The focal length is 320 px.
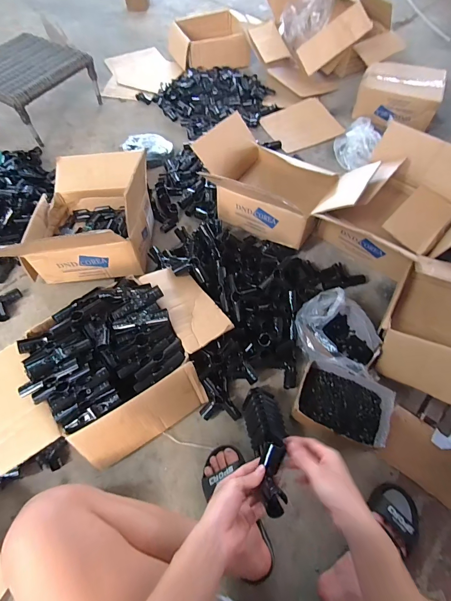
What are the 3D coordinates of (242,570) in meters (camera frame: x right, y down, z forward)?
(0.030, 0.484, 0.568)

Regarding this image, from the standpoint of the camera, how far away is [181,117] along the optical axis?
1.462 m

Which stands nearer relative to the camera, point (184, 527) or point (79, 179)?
point (184, 527)

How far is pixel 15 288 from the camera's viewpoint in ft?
3.306

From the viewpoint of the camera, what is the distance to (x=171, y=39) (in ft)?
5.501

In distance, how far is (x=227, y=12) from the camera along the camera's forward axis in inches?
71.74

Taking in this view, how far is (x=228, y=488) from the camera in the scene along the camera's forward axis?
47.6 centimetres

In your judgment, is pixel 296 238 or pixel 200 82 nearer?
pixel 296 238

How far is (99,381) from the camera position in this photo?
27.15 inches

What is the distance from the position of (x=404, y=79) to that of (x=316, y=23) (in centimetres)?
57.1

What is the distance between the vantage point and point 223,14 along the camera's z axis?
1.827 meters

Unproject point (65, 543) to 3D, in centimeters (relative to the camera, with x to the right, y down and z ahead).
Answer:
(-21.4, 32.5, 42.3)

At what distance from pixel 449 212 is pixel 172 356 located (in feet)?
3.211

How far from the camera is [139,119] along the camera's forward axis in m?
1.480

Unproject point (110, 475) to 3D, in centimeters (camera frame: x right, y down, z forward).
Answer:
(-26.9, 41.0, 74.1)

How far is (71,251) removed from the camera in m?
0.880

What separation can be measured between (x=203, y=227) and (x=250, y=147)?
0.380 m

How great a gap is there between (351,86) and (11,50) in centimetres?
163.2

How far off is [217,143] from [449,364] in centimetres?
90.2

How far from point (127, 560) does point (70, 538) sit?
0.087 m

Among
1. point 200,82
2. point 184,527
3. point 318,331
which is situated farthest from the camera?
point 200,82

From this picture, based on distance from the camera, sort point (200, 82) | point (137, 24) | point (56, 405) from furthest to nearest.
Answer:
1. point (137, 24)
2. point (200, 82)
3. point (56, 405)
